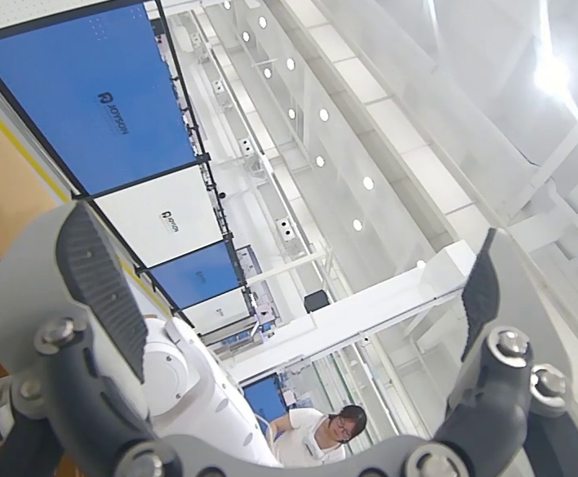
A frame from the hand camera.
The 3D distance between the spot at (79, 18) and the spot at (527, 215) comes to 5.22 m.
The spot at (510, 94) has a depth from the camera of 4.67 m.
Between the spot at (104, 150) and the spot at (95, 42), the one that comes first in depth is the spot at (95, 42).
